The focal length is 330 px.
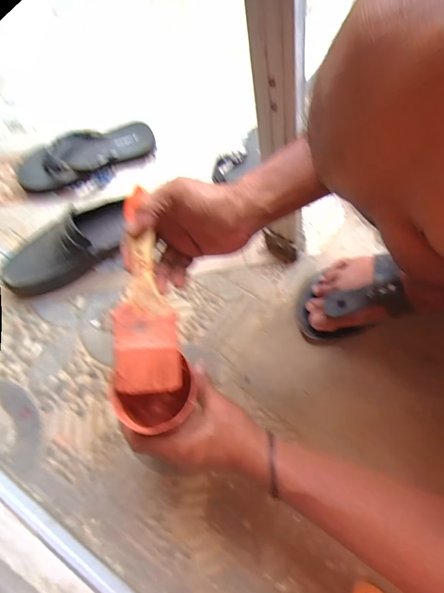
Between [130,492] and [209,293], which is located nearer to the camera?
[130,492]

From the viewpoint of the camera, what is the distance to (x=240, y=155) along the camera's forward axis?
1.934ft

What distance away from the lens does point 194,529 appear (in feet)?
1.38

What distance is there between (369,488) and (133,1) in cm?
120.1

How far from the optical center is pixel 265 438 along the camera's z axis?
1.116 ft

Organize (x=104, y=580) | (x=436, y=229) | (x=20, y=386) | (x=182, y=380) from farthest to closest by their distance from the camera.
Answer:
(x=20, y=386)
(x=104, y=580)
(x=182, y=380)
(x=436, y=229)

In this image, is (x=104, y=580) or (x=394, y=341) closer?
(x=104, y=580)

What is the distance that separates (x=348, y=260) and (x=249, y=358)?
0.22 metres

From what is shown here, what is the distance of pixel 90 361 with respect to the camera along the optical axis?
1.626ft

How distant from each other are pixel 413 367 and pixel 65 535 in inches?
20.75

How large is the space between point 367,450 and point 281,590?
0.20 meters

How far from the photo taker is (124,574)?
400mm

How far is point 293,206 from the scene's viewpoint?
0.35m

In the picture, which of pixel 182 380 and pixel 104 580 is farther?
pixel 104 580

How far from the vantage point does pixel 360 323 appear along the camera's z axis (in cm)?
49.1

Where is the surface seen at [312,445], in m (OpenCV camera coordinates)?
(0.124, 0.205, 0.456)

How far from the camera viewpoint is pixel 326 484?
0.958 ft

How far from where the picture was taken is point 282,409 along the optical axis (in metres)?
0.47

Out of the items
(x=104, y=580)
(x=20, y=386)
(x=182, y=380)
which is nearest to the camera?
(x=182, y=380)

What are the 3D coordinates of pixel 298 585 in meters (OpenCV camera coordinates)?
(0.092, 0.349, 0.401)

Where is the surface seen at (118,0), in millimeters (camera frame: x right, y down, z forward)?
(-285, -811, 910)

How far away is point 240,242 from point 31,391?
0.38 m

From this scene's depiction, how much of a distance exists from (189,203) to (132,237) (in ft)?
0.21
